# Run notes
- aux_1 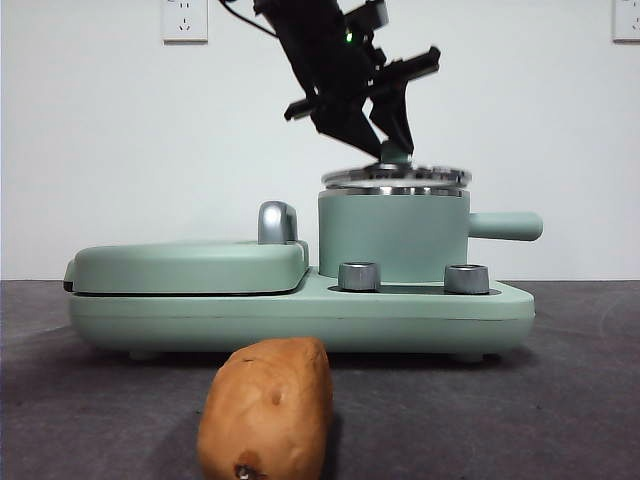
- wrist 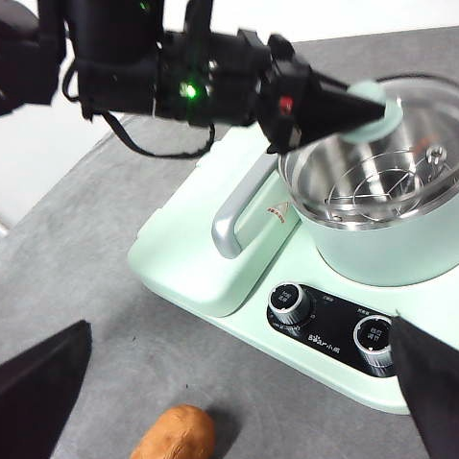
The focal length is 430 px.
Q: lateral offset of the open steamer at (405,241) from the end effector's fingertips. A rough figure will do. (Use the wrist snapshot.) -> 5in right.
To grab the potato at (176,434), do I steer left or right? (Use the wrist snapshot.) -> Left.
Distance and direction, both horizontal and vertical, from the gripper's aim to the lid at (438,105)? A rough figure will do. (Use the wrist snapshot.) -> 6in right; 2in up.
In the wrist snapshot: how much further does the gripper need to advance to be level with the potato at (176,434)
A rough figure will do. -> About 7in.
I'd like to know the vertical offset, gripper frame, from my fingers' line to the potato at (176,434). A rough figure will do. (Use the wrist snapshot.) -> 9in down.
